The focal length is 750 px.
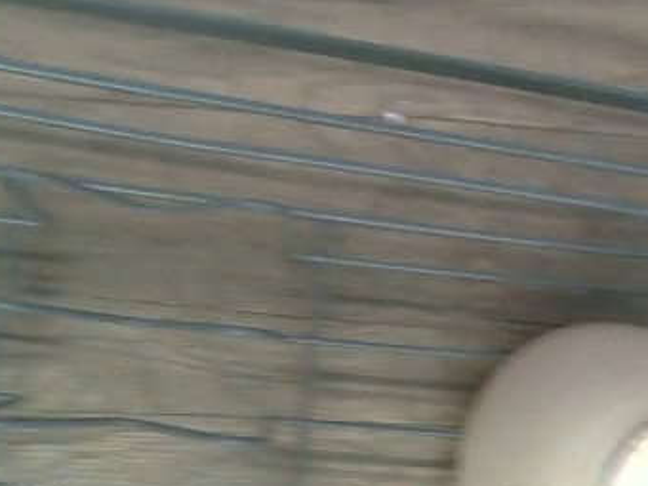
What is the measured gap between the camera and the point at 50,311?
0.285 metres

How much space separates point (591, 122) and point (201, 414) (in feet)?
0.657

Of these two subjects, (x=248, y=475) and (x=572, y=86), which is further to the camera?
(x=572, y=86)

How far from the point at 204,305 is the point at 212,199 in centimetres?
4.1

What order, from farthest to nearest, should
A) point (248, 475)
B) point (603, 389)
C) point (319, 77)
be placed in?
1. point (319, 77)
2. point (248, 475)
3. point (603, 389)

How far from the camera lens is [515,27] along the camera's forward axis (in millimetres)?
315

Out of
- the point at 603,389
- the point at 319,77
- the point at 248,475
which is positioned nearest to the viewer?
the point at 603,389

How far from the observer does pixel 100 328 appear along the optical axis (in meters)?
0.286

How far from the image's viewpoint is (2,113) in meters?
0.286

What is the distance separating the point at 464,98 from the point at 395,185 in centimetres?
4.8

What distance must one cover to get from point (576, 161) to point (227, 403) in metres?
0.173

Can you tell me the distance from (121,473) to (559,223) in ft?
0.649

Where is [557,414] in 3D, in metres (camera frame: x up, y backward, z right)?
(-0.054, -0.227, 0.074)

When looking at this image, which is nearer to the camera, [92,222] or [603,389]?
[603,389]

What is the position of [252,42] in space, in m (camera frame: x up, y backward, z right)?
(0.080, -0.305, -0.028)

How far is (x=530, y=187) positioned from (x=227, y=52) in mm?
135

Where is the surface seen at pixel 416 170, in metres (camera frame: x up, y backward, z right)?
(0.029, -0.303, 0.038)

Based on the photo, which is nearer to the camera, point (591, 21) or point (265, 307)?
point (265, 307)

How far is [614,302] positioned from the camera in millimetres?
301

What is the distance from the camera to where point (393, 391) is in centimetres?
28.9

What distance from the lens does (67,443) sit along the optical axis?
0.279m

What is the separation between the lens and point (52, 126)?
295mm

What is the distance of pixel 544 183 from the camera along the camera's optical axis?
0.306 metres
